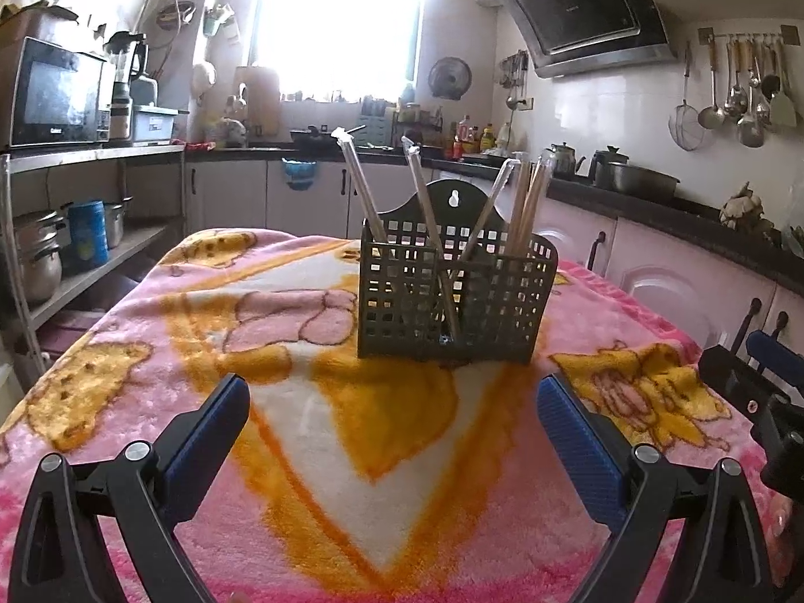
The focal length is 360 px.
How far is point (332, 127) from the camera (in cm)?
205.9
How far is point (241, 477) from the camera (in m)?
0.18
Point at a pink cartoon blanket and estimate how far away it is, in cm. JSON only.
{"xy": [380, 498], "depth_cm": 17.8}
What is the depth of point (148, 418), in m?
0.20
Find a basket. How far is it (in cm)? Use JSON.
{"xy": [501, 293], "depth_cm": 30.5}
